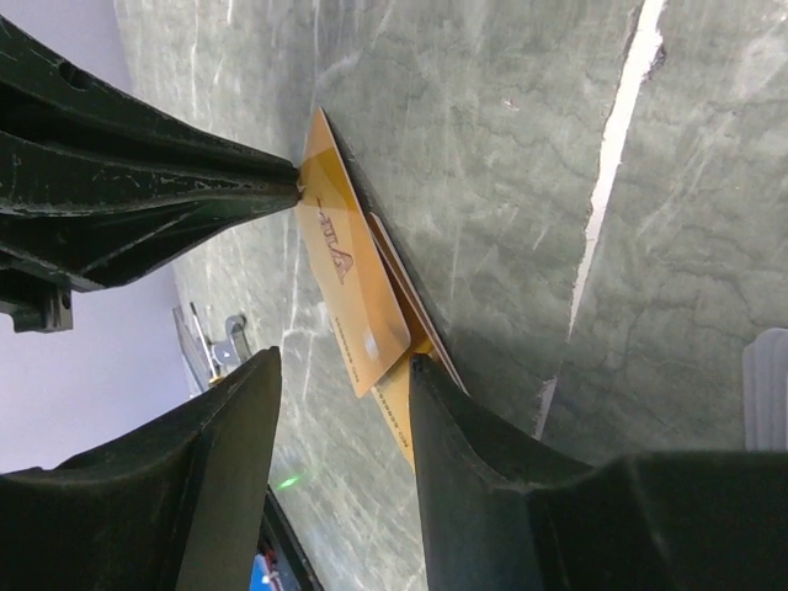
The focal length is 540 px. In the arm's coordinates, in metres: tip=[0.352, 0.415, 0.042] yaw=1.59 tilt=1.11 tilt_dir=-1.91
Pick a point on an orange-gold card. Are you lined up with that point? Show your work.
Orange-gold card: at (369, 325)
Where the gripper would land, going straight down: (402, 340)
Offset right in the image ≈ -0.018 m
Offset up in the image ≈ -0.006 m, after correcting for the viewing angle (in raw pixels, the point is above the landing spot)
Image right, in the arm's axes = (cos(yaw), sin(yaw)) = (cos(1.59), sin(1.59)) = (-0.019, 1.000)
Image up, in the arm's axes = (-sin(yaw), cos(yaw)) = (-1.000, -0.019)
Move = offset right × image right + offset up × image up = -0.018 × (-0.019, 1.000) + (-0.006) × (-1.000, -0.019) = (0.006, -0.018) m
Goal = tip + move = (0.352, 0.415) + (0.006, -0.018) = (0.358, 0.397) m
Length of the move = √(0.006² + (-0.018)²) = 0.019 m
Lined up (within 0.02 m)? 0.019 < 0.02, so yes
